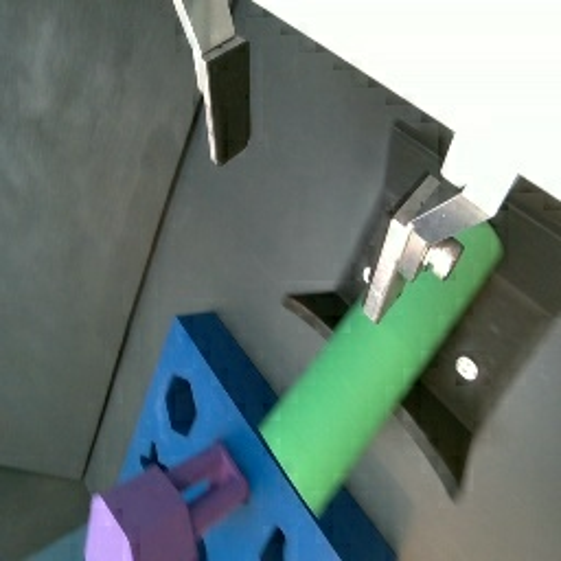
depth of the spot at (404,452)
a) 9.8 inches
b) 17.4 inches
a

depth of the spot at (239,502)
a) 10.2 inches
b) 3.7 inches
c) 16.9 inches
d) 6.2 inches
a

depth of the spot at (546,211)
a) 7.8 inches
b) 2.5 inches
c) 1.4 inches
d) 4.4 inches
a

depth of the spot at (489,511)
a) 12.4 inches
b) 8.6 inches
b

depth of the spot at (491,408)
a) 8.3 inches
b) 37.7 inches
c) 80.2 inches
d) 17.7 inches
a

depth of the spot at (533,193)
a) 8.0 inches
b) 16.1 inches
a

